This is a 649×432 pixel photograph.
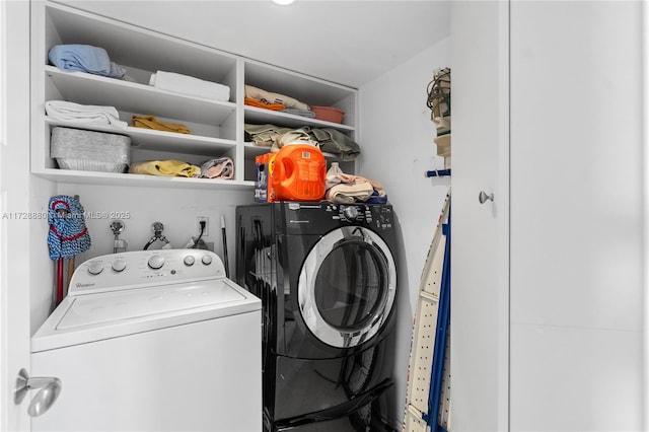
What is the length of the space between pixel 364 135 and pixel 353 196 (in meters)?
0.69

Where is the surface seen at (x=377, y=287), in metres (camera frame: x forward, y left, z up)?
(1.84, -0.33, -0.44)

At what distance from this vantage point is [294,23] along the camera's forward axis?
1.49 meters

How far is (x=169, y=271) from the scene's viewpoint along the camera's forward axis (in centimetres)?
165

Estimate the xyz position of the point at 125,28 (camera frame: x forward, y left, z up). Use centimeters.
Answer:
(147, 98, 92)

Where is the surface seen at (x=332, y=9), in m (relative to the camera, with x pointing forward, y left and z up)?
(1.38, -0.04, 0.95)

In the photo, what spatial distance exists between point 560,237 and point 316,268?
1.10 meters

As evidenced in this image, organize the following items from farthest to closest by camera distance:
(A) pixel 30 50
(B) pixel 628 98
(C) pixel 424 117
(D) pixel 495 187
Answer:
(C) pixel 424 117 → (A) pixel 30 50 → (D) pixel 495 187 → (B) pixel 628 98

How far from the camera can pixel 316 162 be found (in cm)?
166

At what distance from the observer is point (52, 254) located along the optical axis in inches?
54.2

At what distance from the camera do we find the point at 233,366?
126 cm

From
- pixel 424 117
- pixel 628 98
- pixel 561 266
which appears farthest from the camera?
pixel 424 117

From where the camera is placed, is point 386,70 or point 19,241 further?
point 386,70

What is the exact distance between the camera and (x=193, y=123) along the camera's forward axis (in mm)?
2018

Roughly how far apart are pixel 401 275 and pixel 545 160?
1.38 meters

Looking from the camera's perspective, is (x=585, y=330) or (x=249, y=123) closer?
(x=585, y=330)

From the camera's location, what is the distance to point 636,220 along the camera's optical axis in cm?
50

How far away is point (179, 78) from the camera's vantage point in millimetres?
1594

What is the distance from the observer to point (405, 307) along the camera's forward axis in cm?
191

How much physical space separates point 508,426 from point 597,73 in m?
0.82

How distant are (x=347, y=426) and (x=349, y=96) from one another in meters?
2.20

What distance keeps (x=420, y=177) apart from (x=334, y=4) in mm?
1008
